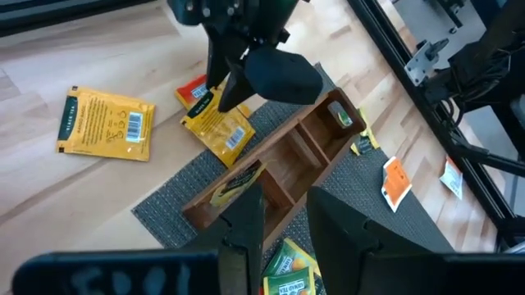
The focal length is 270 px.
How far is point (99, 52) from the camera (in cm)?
26.9
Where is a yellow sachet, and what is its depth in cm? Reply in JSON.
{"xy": [107, 125], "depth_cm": 25.0}
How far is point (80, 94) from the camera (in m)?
0.247
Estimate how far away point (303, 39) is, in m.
0.443
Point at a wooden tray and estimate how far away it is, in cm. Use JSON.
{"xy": [303, 148], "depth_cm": 35.6}
